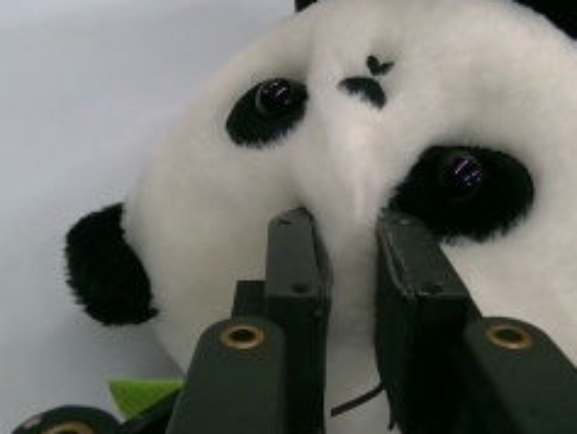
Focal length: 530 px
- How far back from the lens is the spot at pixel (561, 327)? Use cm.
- about 9.3 centimeters
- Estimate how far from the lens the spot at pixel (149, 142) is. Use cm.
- about 21.2 centimeters
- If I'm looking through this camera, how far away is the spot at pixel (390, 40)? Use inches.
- about 4.9 inches
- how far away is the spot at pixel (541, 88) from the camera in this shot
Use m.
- about 0.097 meters
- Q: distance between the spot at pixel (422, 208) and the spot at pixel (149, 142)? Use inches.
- about 5.4 inches
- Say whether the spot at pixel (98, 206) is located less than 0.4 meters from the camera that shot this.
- yes
